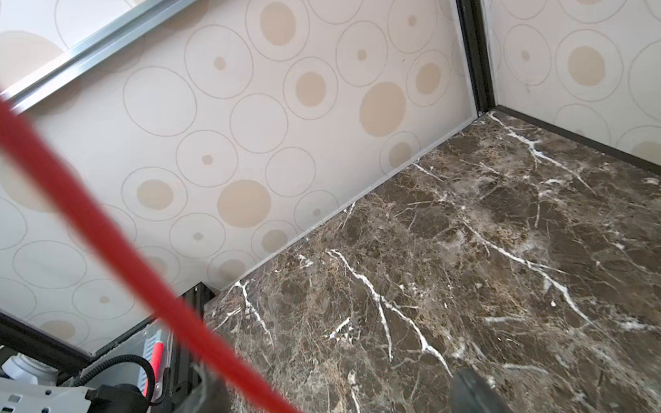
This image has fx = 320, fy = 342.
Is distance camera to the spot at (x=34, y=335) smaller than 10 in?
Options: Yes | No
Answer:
No
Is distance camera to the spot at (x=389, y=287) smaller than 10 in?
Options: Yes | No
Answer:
No
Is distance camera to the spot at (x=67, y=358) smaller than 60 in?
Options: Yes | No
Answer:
Yes
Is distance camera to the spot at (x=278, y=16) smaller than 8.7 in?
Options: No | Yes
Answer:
No
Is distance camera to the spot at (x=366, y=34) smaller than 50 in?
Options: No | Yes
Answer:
Yes
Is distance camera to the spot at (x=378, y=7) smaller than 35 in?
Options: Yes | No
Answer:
Yes
